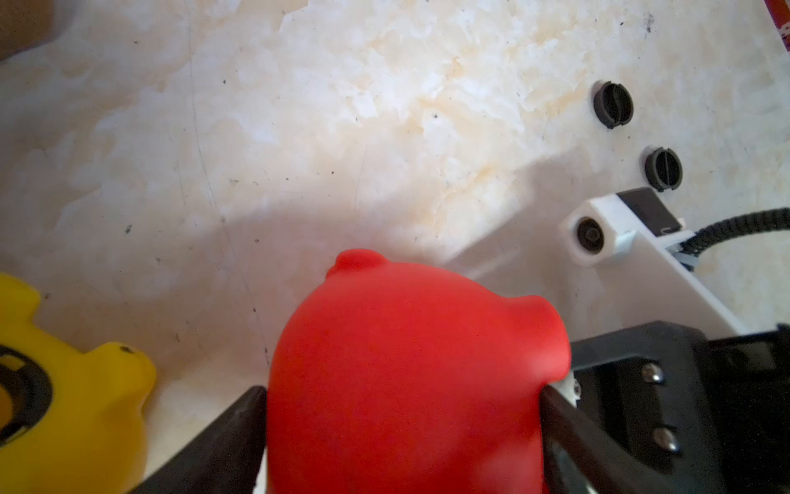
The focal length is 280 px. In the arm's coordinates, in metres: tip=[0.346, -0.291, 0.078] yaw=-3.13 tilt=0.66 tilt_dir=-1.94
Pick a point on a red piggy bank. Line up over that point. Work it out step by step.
Red piggy bank: pixel (415, 362)
Going straight down, the gripper lands at: (399, 401)
Offset right in the image ≈ -0.002 m
Offset up in the image ≈ 0.018 m
Image right, in the arm's axes = (cos(yaw), sin(yaw)) = (cos(-3.13), sin(-3.13)) = (-1.000, -0.012)
Image up, in the arm's axes = (-sin(yaw), cos(yaw)) = (0.012, -1.000)
Move = offset right * image right + offset up * image up = -0.002 * (-1.000, -0.012) + 0.018 * (0.012, -1.000) = (0.002, -0.018) m
Goal = tip + move = (0.346, -0.291) + (0.002, -0.018) = (0.348, -0.309) m
Distance to move = sqrt(0.002^2 + (-0.018)^2) = 0.018 m
Lined up to begin with (within 0.02 m)? 0.018 < 0.02, so yes
